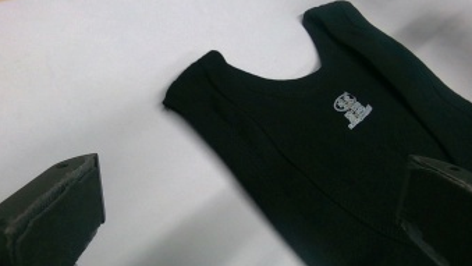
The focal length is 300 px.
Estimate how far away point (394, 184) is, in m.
0.19
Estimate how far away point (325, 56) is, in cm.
23.8
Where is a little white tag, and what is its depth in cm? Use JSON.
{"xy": [352, 107], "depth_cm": 21.7}
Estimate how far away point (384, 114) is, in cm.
22.2
